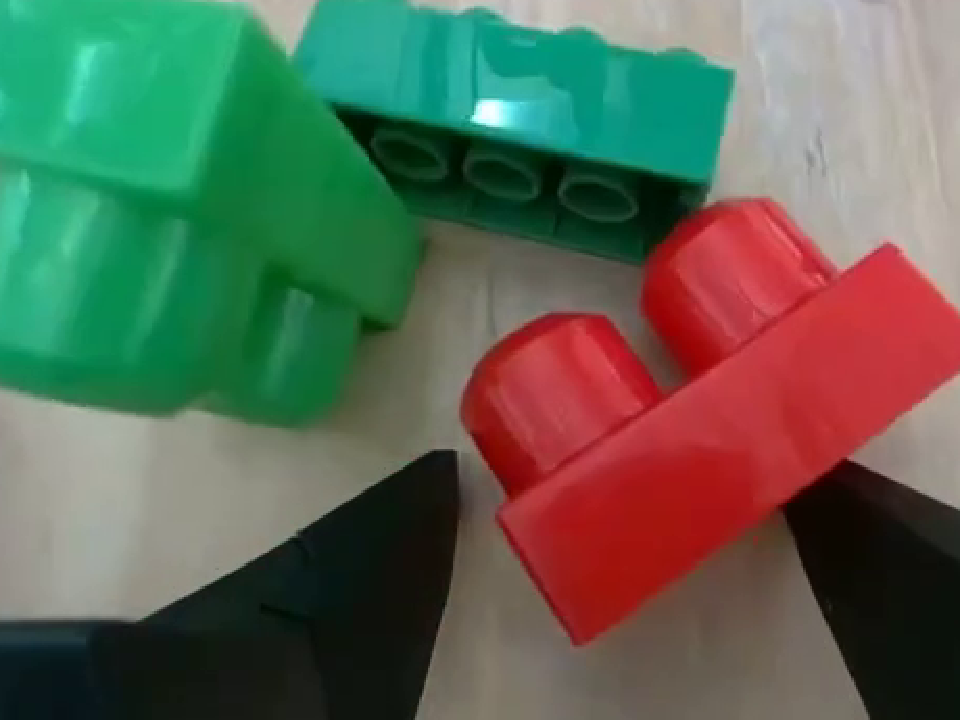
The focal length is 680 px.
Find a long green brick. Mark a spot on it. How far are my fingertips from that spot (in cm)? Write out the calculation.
Where the fingertips would meet: pixel (621, 470), depth ≈ 11.0 cm
Long green brick: pixel (510, 138), depth ≈ 9.1 cm
Forward = object depth - fingertip depth = 9.1 - 11.0 = -1.9 cm
Right of the fingertips ≈ -1.7 cm
Down from the fingertips ≈ -4.8 cm
Distance = sqrt(forward^2 + right^2 + down^2) = sqrt((-1.9)^2 + (-1.7)^2 + (-4.8)^2) = 5.4 cm
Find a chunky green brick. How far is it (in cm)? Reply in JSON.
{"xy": [138, 199], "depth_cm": 5.8}
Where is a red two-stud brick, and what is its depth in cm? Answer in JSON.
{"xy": [723, 439], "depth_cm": 7.8}
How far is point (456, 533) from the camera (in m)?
0.102
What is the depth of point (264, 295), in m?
0.077
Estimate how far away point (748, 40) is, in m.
0.131
